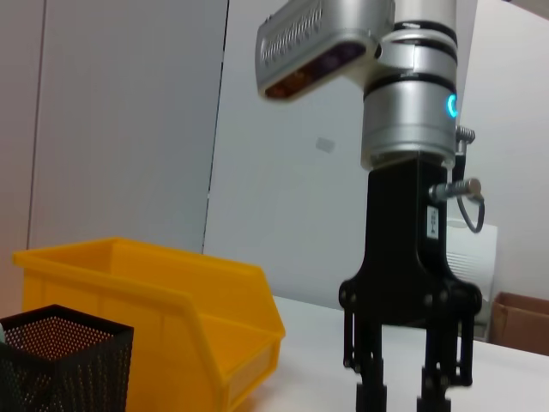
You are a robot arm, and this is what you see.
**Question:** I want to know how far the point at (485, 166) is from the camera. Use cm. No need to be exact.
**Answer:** 286 cm or so.

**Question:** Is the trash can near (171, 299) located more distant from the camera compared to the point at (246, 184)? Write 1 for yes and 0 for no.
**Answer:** 0

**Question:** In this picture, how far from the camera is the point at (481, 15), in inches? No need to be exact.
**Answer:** That's 110 in.

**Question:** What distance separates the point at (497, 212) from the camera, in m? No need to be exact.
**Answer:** Looks like 2.85 m.

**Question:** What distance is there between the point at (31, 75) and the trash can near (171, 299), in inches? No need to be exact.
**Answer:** It comes to 12 in.

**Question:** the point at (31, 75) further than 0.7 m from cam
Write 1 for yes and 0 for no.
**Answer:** 0

